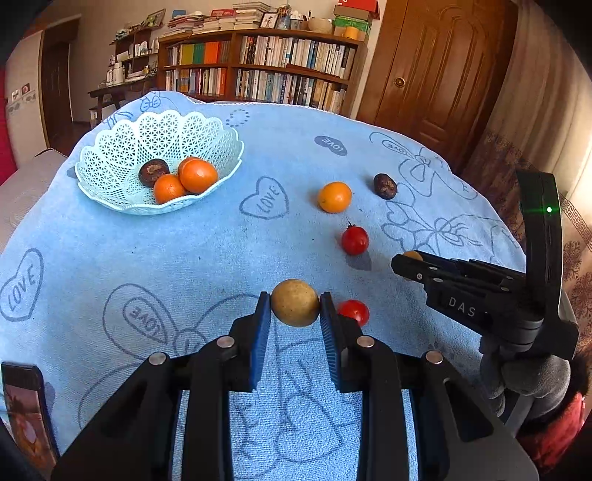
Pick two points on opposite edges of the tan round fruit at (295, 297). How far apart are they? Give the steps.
Real size ≈ 2.5 cm
Endpoints: (295, 279), (295, 326)
Size in the image = 326 - 279 = 47 px
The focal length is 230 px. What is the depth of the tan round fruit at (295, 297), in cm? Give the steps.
Depth = focal length * real size / size in the image = 230 * 2.5 / 47 = 12.2 cm
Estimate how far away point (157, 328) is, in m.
0.143
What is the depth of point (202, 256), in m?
0.198
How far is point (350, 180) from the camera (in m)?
0.339
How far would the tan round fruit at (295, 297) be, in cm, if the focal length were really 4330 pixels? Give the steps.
Depth = focal length * real size / size in the image = 4330 * 2.5 / 47 = 230.3 cm
